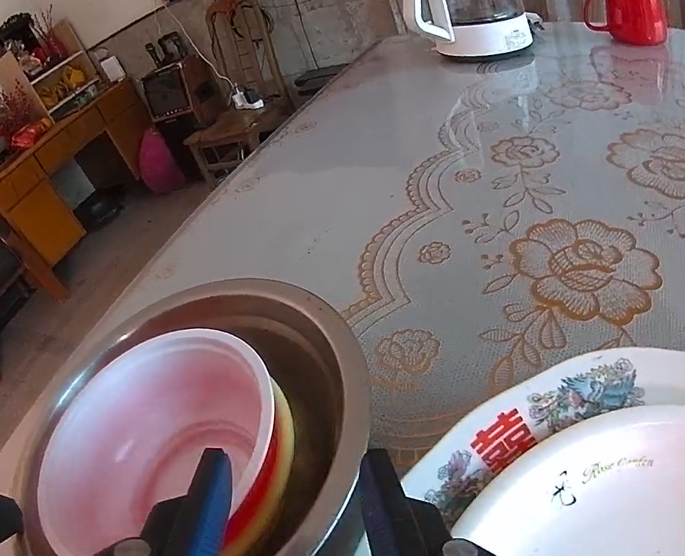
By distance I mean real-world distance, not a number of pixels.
As the crow flies, the spot at (197,183) to the spot at (133,148) is 0.491 m.
From the lens, the spot at (618,188) is about 0.287 m away.
In the real scene, the spot at (379,405) and the spot at (73,27) are separated by 3.272 m, point to point.
The scene depth at the spot at (133,148) is 2.636 m.
The distance between the camera and the spot at (426,173) comes out to 0.364 m.
The direct distance between the spot at (197,388) and the spot at (618,188) works out to 0.297 m.
